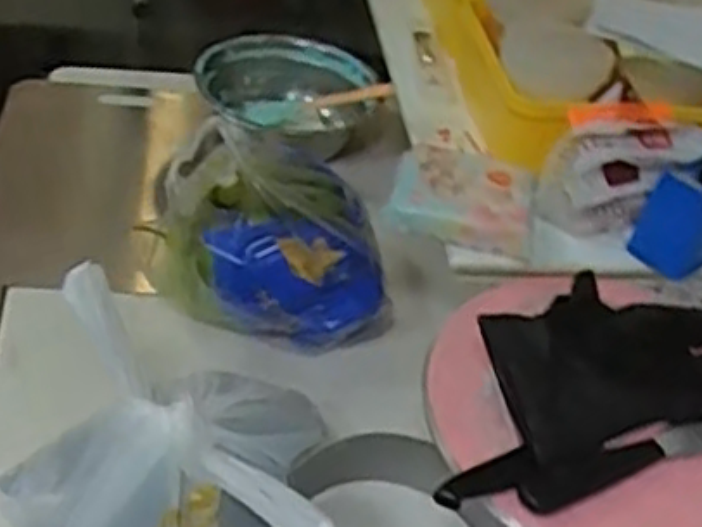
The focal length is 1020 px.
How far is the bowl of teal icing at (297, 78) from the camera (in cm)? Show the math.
Edge pixels: (192, 68), (380, 79)
Physical size: about 24.2 cm
Size in pixels = sqrt((380 - 192)^2 + (79 - 68)^2) = 188 px
Distance = focal length * physical size / size in pixels = 1020 * 24.2 / 188 = 131.3 cm
